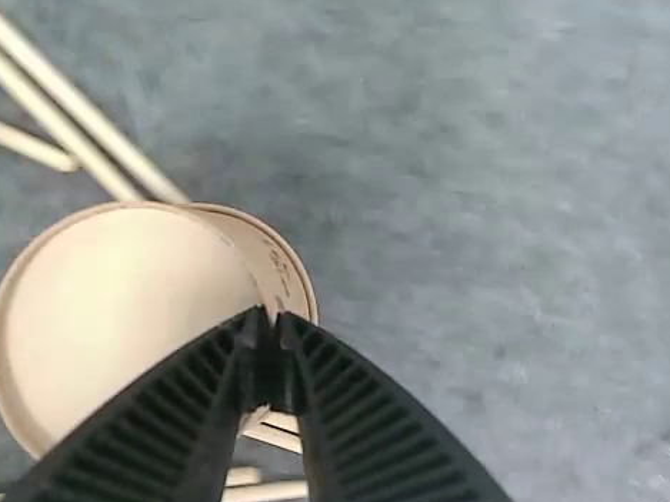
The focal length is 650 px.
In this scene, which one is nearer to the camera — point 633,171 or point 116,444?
point 116,444

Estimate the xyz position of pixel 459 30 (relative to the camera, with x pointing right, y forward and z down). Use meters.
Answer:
(0.051, 0.264, -0.090)

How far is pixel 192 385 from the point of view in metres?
0.107

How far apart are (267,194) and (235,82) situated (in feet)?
0.138

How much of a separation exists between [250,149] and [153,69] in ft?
0.142

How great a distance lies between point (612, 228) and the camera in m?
0.311

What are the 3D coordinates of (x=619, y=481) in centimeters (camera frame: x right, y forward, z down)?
(13.6, 32.8, 11.1)

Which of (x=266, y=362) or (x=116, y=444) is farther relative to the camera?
(x=266, y=362)

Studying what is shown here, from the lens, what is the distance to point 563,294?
30.2 cm

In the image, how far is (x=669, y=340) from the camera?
334 millimetres

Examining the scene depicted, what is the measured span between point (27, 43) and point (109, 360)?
113 millimetres

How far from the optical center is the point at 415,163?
262mm

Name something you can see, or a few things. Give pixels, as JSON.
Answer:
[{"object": "paper cup", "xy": [119, 325]}]

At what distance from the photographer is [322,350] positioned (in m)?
0.117

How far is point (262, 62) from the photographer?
0.229 metres

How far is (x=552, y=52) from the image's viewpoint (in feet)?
0.938
